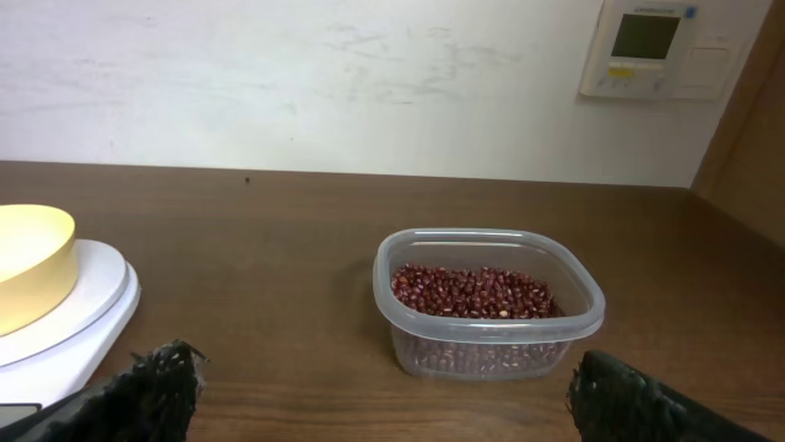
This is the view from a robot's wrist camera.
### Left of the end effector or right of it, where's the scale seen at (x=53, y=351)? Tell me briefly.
To reach the scale seen at (x=53, y=351), the hand has to go left.

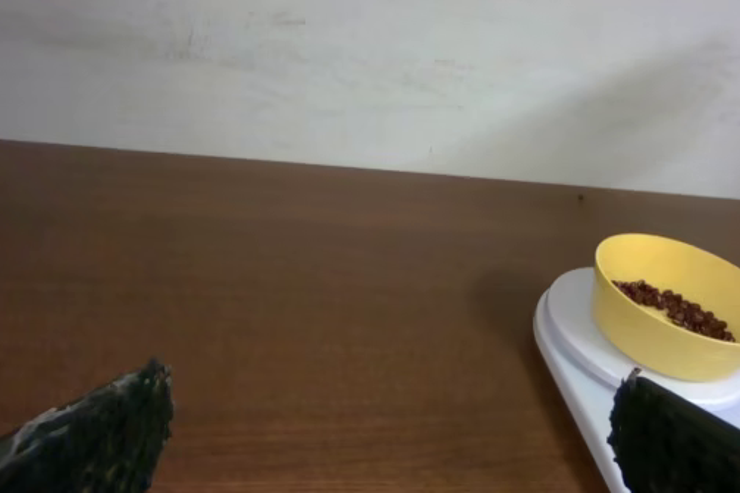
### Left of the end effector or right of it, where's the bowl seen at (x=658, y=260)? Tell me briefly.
To reach the bowl seen at (x=658, y=260), the hand has to go right.

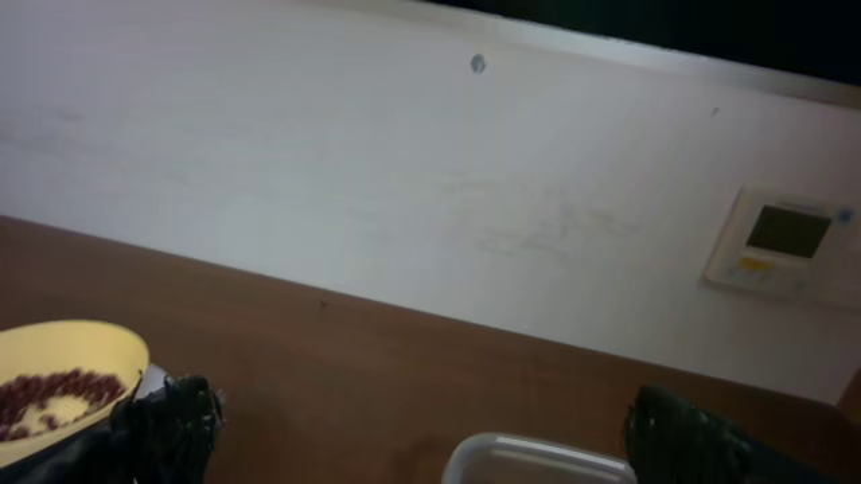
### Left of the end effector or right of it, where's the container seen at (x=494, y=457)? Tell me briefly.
To reach the container seen at (x=494, y=457), the hand has to go right.

